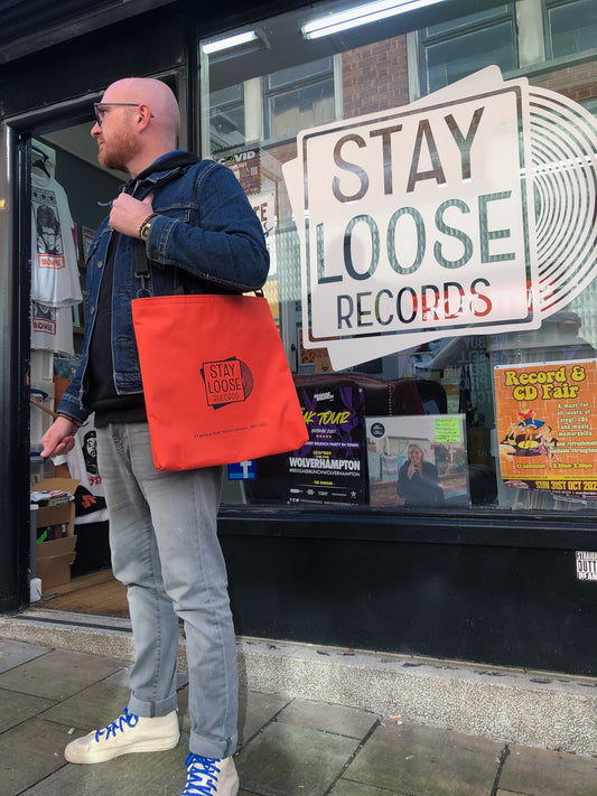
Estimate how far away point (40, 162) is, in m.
4.418
